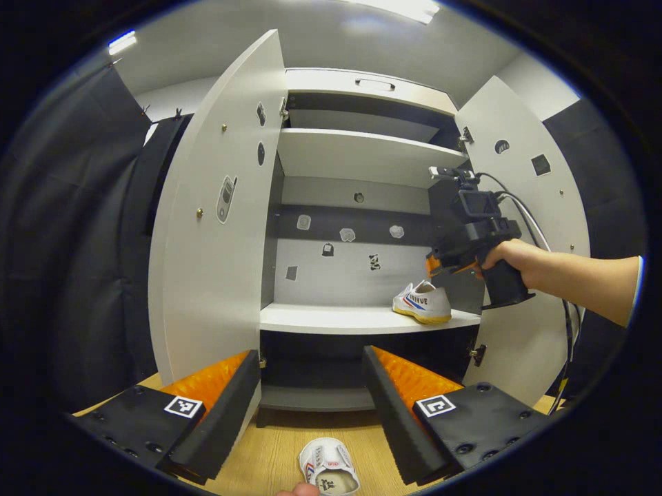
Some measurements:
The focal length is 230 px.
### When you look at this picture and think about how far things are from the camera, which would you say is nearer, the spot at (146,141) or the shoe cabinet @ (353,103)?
the shoe cabinet @ (353,103)

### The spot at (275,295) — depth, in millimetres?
608 millimetres

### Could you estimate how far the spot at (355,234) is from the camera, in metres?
0.639 metres

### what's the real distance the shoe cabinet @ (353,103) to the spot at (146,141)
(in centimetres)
107.1 centimetres

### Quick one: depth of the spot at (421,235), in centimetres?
65.7 centimetres

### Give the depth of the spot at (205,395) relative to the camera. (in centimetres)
7.3 centimetres

